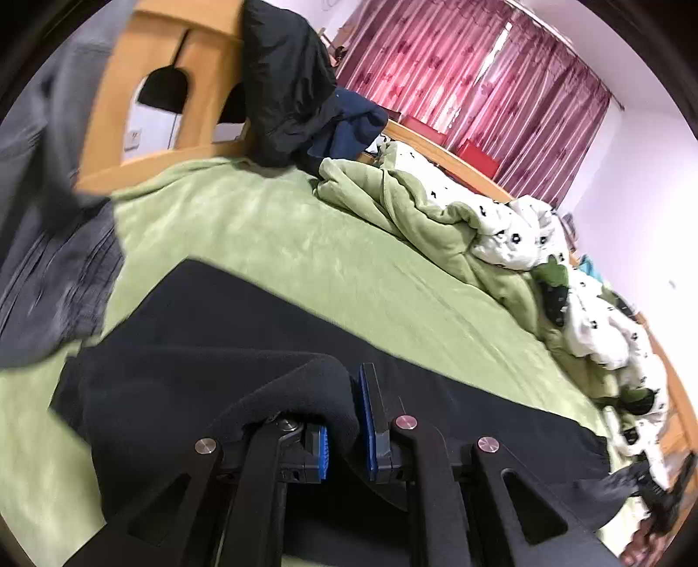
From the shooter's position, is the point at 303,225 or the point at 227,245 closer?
the point at 227,245

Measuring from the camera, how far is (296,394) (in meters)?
0.082

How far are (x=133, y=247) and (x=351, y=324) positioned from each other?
0.302 m

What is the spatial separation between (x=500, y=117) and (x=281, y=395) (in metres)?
2.444

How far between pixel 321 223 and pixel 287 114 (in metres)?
0.278

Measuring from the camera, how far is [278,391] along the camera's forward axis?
3.20 inches

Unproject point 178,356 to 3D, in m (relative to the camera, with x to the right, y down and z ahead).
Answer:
(-0.136, 0.043, 0.186)

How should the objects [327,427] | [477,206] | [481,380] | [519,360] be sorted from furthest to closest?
[477,206] > [519,360] > [481,380] > [327,427]

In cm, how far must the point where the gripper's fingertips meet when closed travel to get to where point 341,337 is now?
16.6

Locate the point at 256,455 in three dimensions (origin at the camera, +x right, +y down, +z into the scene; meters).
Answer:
(-0.024, 0.041, 0.061)

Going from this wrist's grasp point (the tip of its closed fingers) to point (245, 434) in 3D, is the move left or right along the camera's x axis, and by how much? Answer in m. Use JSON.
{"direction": "left", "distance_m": 0.032}

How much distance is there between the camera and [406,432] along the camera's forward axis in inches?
2.80

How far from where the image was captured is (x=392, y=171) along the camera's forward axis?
1.996 ft

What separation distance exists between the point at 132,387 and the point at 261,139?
1.839ft

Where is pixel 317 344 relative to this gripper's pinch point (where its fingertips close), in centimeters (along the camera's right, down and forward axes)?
(-2.8, 0.7, 14.4)

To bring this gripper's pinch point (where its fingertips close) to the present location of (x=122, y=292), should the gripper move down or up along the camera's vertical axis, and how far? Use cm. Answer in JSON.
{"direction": "up", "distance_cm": 4.7}

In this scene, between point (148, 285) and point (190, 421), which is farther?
point (148, 285)

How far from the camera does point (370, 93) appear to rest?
162.0cm

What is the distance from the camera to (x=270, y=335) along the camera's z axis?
0.255m

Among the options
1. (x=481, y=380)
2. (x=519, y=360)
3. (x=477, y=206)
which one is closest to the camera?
(x=481, y=380)

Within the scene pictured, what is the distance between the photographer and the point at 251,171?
0.566 metres

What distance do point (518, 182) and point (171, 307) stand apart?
8.236 ft

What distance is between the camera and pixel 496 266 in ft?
1.977

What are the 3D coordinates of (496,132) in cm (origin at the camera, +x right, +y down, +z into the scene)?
(121.7, -138.3, 158.4)

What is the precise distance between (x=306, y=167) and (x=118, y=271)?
1.998ft

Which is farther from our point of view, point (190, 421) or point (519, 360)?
point (519, 360)

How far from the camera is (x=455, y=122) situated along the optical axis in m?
1.624
